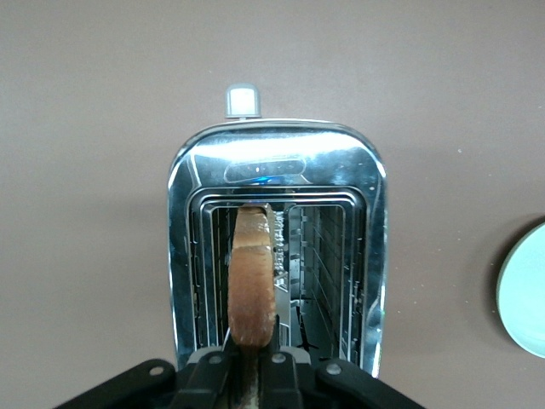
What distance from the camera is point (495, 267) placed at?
42.7cm

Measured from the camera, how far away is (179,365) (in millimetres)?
230

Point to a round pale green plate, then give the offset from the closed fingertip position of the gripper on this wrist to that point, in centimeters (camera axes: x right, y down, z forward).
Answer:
(524, 297), offset (33.8, 5.5, 26.4)

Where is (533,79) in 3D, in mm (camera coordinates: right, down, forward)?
(306, -152, 388)

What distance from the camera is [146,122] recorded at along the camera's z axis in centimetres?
38.0

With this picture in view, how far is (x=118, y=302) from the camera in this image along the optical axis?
0.417 meters

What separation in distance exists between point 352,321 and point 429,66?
12.30 inches

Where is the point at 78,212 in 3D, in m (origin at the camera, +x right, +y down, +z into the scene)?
(-0.237, 0.005, 0.395)

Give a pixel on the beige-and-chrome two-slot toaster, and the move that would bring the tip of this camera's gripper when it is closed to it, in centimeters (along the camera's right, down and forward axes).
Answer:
(277, 166), offset (1.2, -8.9, 4.7)

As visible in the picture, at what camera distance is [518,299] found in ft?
1.403

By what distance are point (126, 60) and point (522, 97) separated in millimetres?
465

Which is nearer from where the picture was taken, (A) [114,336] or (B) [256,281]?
(B) [256,281]

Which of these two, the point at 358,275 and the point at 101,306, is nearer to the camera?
the point at 358,275

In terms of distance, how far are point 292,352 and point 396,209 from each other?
313 millimetres

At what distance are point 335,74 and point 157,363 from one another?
356 mm

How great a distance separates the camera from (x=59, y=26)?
1.180 feet

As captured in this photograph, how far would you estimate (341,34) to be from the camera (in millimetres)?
372

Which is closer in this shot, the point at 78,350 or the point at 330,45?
the point at 330,45

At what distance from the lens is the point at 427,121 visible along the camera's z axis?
393 millimetres
